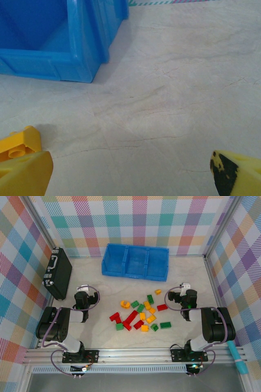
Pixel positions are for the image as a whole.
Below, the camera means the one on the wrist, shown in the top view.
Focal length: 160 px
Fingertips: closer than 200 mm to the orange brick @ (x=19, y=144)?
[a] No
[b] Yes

[b] Yes

